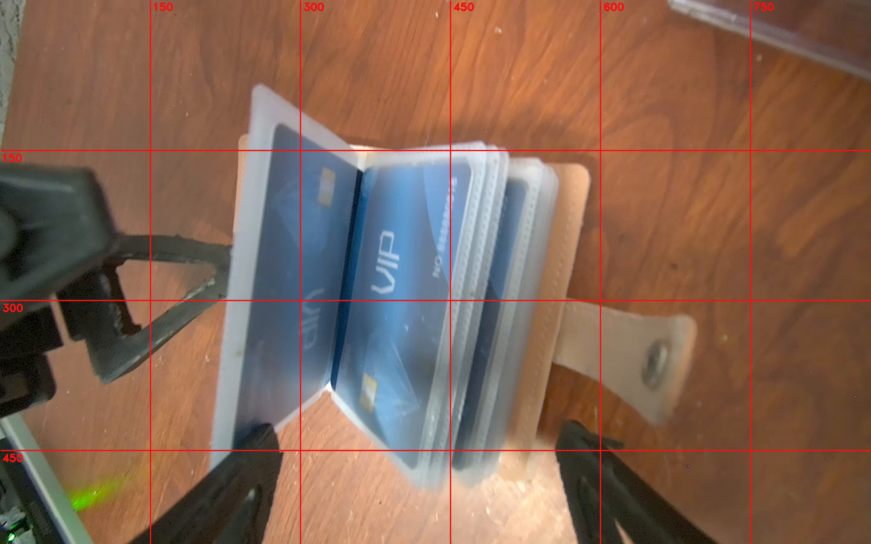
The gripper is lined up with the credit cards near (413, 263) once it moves 0.00 m to the left and 0.05 m up.
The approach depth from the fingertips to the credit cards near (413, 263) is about 0.02 m.
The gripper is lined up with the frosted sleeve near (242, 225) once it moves 0.04 m to the left and 0.06 m up.
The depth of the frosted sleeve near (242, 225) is 0.07 m.
